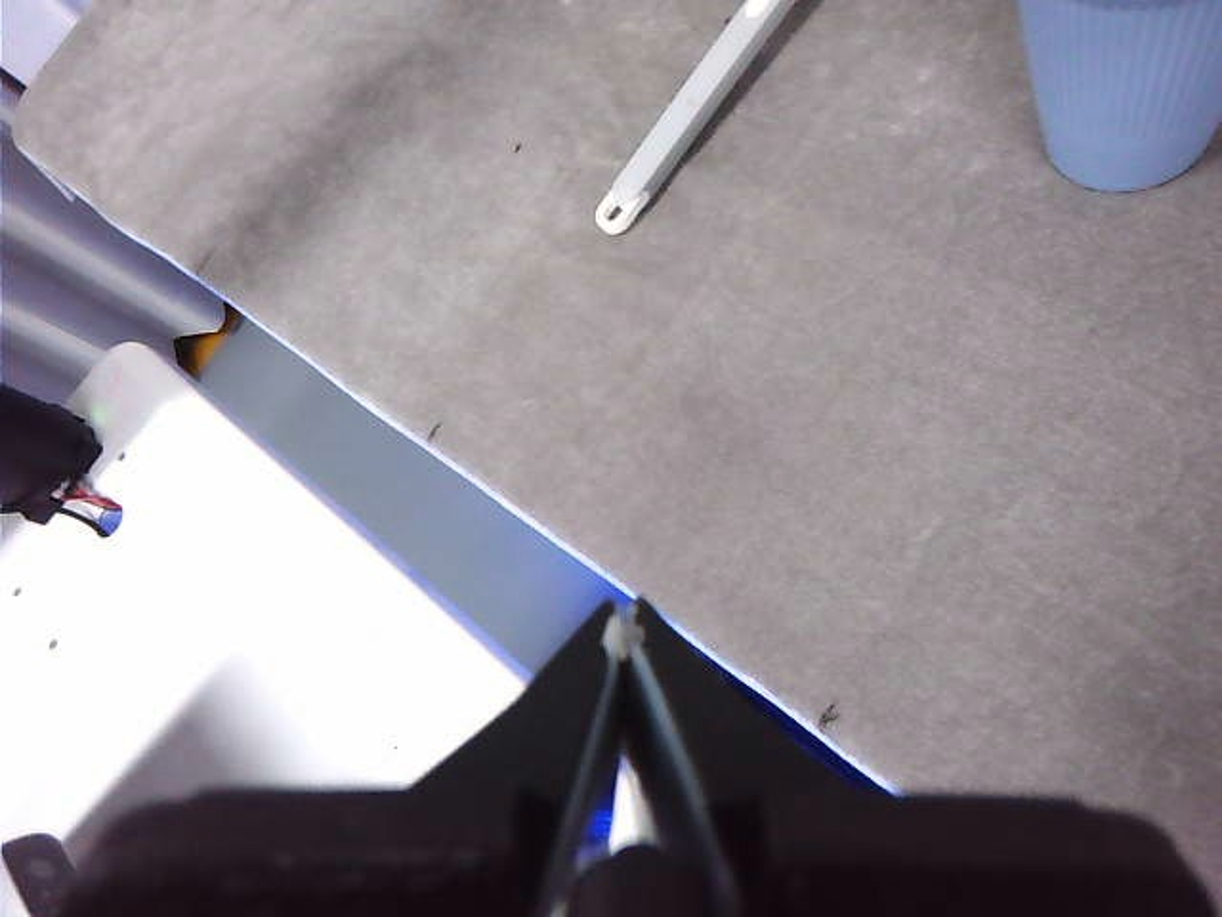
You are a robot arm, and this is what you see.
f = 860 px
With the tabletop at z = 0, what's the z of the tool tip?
approximately 7.6 inches

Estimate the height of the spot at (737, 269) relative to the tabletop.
approximately 0.0 inches

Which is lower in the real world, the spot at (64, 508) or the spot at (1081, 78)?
the spot at (64, 508)

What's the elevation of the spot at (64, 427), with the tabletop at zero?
approximately 1.1 inches

